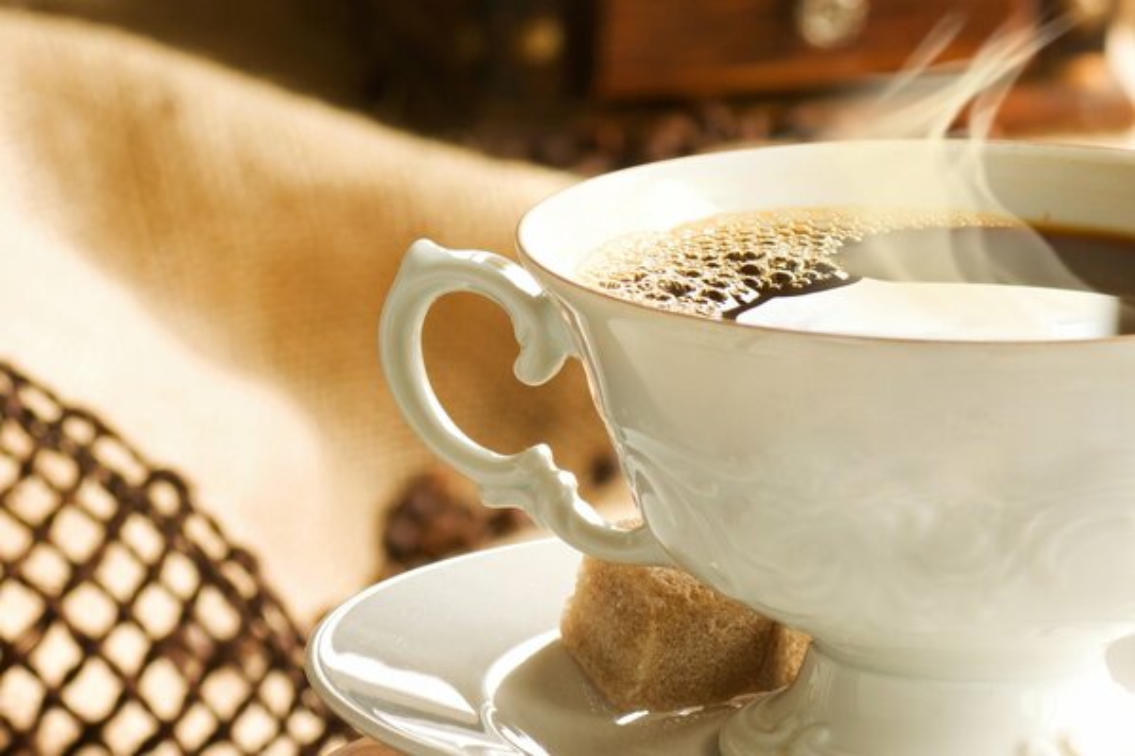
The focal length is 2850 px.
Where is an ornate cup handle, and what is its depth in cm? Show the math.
Pixel: (530, 369)
Edge pixels: (409, 252), (602, 558)
Apparent size = √((602 − 409)² + (558 − 252)²) = 362 px
Physical size ≈ 4.1 cm
Depth = focal length × physical size ÷ apparent size = 2850 × 4.1 ÷ 362 = 32.3 cm
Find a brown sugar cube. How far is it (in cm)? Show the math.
Pixel: (672, 639)
Edge pixels: (564, 615), (799, 668)
Apparent size = √((799 − 564)² + (668 − 615)²) = 241 px
Physical size ≈ 2.8 cm
Depth = focal length × physical size ÷ apparent size = 2850 × 2.8 ÷ 241 = 33.1 cm
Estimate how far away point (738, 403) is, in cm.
28.4
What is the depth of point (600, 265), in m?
0.323
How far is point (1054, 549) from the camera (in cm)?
28.4
